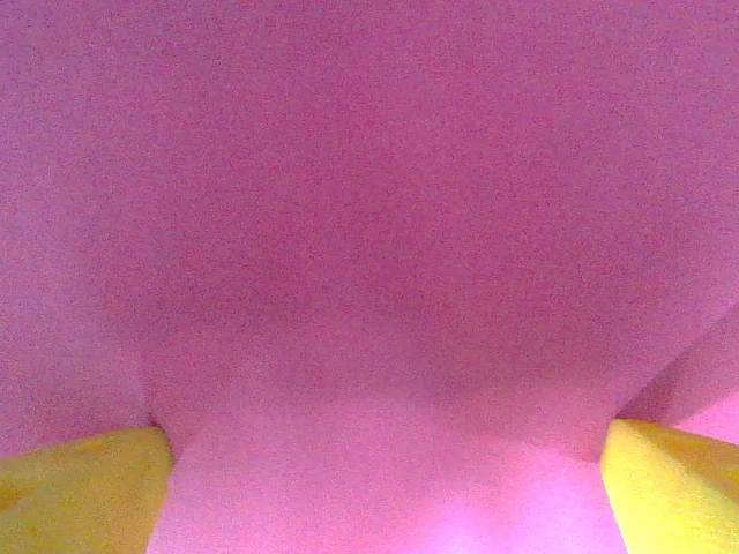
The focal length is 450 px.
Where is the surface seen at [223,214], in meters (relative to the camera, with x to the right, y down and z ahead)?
(-0.023, -0.009, 0.067)

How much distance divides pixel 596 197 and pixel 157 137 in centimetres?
6.3

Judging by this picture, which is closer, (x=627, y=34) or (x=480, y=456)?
(x=627, y=34)

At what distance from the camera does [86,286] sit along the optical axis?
0.073 m

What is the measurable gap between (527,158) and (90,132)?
2.39 inches

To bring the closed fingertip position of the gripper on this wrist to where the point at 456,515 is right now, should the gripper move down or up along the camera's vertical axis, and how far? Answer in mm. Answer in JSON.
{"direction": "down", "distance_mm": 18}

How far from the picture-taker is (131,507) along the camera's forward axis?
8.1 centimetres

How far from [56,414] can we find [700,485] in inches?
4.34

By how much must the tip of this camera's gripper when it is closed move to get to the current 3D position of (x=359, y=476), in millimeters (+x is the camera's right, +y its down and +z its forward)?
(-5, 6, 1)

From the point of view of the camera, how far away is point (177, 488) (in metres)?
0.095

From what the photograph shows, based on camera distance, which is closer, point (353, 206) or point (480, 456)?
point (353, 206)

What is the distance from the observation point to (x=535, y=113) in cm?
6.1

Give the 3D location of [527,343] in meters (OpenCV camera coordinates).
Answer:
(0.026, 0.011, 0.078)

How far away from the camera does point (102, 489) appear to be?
0.239 feet

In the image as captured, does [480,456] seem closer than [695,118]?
No

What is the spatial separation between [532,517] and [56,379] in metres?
0.101

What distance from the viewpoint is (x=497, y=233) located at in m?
0.069

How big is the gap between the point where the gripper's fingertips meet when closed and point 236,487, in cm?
3.2

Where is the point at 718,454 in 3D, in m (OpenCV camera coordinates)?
(0.056, 0.029, 0.073)

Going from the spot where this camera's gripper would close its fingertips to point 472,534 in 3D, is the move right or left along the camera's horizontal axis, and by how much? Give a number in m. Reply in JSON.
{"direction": "right", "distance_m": 0.021}

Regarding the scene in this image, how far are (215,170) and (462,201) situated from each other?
3.6 centimetres

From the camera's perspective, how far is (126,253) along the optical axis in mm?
70

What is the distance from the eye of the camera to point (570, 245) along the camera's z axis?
0.070m

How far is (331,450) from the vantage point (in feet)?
0.296

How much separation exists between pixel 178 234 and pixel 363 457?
56 mm
